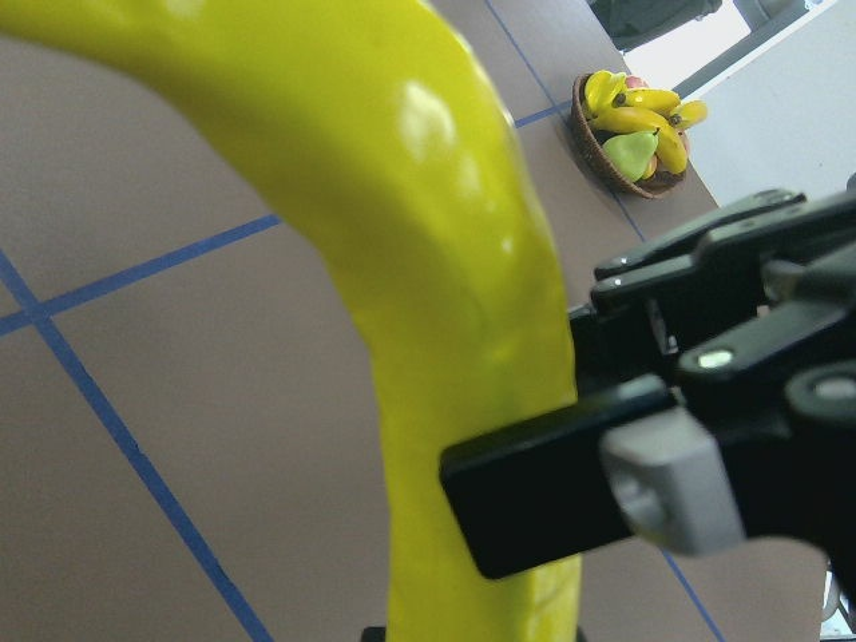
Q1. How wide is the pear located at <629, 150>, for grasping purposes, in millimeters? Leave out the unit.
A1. 64

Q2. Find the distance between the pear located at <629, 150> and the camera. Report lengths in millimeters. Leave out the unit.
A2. 919

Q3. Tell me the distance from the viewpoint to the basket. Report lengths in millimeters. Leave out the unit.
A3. 1017

